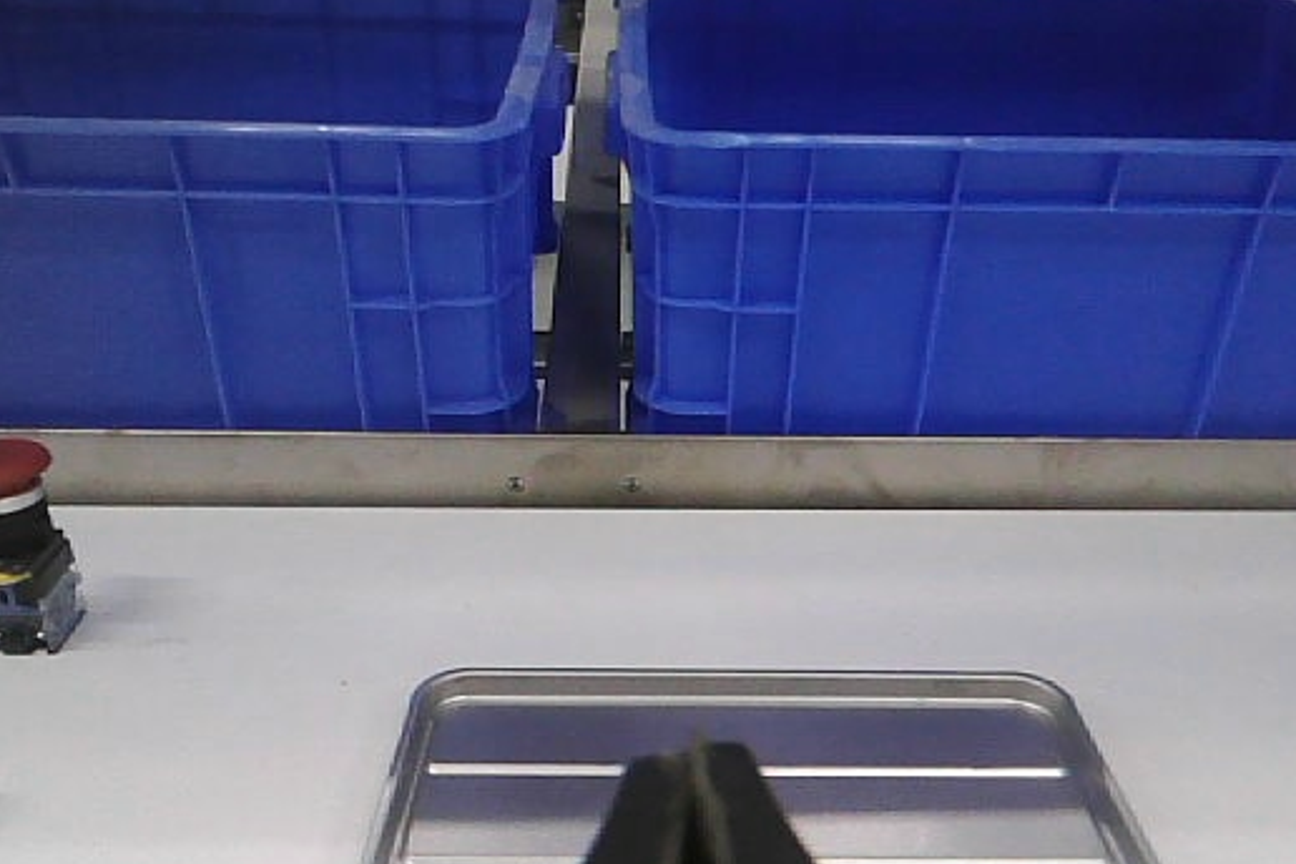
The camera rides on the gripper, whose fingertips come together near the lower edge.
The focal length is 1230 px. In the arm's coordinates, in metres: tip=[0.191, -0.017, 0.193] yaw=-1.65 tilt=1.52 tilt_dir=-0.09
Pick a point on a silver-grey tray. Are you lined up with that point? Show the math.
Silver-grey tray: at (769, 719)
Where the gripper would land if lowered straight down: below the image
Offset right in the image ≈ 0.037 m
Offset up in the image ≈ 0.285 m
Image right, in the arm's axes = (cos(yaw), sin(yaw)) = (cos(-1.65), sin(-1.65)) = (-0.079, -0.997)
Image up, in the arm's axes = (-sin(yaw), cos(yaw)) = (0.997, -0.079)
Move = offset right × image right + offset up × image up = 0.037 × (-0.079, -0.997) + 0.285 × (0.997, -0.079) = (0.281, -0.059) m
Goal = tip + move = (0.191, -0.017) + (0.281, -0.059) = (0.472, -0.076) m
Length of the move = √(0.281² + (-0.059)²) = 0.287 m
Lined up (within 0.02 m)? 0.287 ≥ 0.02, so no
